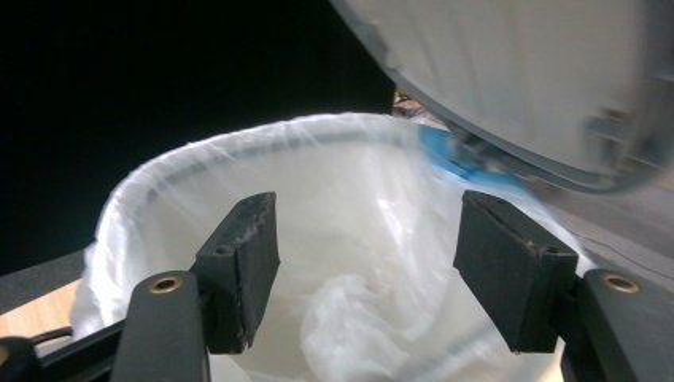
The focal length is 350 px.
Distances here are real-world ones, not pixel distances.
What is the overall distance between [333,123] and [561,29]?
164 mm

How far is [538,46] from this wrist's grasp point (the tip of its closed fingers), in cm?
8.5

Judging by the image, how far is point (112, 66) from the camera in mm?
841

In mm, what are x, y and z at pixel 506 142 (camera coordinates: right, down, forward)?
(91, -26, 185)

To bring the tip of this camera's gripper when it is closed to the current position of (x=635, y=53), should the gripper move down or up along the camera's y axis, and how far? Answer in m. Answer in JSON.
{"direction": "up", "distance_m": 0.043}

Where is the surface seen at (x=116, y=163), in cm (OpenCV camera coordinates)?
(-62.4, -7.8, 97.6)

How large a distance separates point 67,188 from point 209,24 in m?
0.589

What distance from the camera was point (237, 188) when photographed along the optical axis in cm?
23.8

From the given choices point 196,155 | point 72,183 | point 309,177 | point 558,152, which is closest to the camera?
point 558,152

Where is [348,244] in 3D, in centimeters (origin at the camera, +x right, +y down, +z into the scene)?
(1.1, 4.8, 30.9)

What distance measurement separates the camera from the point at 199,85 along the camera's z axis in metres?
1.007

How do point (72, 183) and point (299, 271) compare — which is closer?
point (299, 271)

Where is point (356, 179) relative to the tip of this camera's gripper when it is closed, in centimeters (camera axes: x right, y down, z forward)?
(0.8, -1.6, 16.5)

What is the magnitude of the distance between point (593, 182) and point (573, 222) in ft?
5.418

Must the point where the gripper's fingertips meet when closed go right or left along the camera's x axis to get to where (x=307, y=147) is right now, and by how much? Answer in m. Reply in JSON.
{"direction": "left", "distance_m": 0.030}

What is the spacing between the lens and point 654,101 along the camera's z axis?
9.5 cm

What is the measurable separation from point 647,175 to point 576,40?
5.4cm

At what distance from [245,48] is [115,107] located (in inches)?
15.68

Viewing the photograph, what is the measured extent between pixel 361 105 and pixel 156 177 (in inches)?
55.47

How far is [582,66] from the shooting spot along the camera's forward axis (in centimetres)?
10.9

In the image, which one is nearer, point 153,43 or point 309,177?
point 309,177

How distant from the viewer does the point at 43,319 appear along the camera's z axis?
1.232 ft

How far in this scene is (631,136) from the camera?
108mm

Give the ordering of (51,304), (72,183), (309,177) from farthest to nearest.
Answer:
(72,183) > (51,304) > (309,177)

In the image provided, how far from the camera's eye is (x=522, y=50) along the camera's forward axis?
12.9 centimetres

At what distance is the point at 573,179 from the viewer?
5.99 inches
